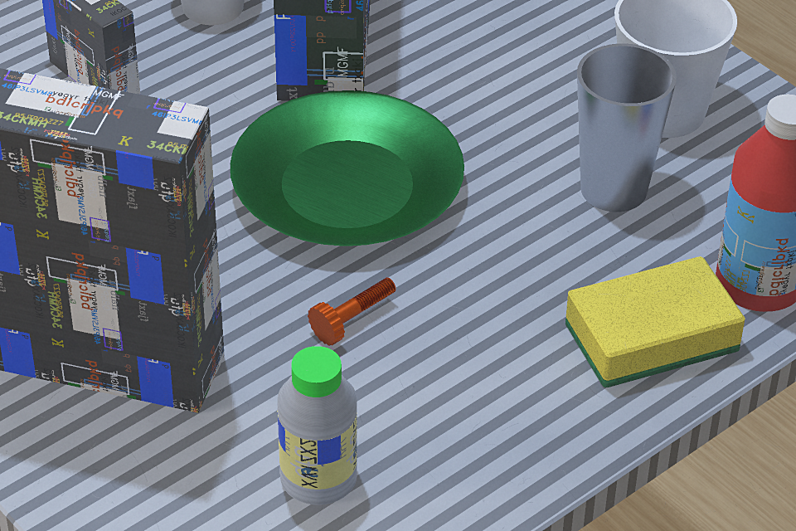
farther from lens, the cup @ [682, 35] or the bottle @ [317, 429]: The cup
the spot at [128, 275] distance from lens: 4.4 feet
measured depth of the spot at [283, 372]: 4.7 feet
